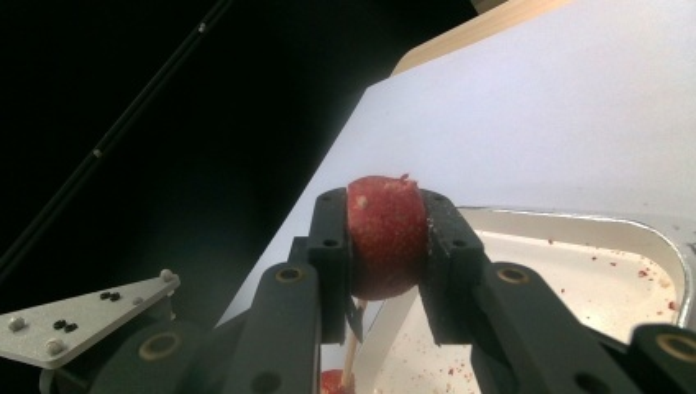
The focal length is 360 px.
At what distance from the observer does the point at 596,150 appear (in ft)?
0.676

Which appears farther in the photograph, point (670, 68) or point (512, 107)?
point (512, 107)

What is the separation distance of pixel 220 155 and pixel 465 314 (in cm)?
105.7

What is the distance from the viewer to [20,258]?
0.896 metres

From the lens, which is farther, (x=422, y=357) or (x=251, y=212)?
(x=251, y=212)

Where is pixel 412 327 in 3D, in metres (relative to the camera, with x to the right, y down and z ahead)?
(0.043, 0.085, 0.234)

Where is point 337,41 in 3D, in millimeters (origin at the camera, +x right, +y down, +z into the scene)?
(-30, -495, 1127)

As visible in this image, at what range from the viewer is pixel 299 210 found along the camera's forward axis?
1.726ft

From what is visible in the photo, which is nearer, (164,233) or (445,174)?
(445,174)

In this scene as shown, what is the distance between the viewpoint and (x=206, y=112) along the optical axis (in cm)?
103.1

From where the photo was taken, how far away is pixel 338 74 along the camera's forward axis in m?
1.138

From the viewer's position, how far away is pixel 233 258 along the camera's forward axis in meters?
1.070

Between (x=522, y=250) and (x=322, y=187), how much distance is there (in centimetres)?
33.6

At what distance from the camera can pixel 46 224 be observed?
0.906 meters

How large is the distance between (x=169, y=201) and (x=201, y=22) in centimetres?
52.3

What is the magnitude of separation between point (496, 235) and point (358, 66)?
40.75 inches

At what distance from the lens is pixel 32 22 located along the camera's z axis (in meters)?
0.869
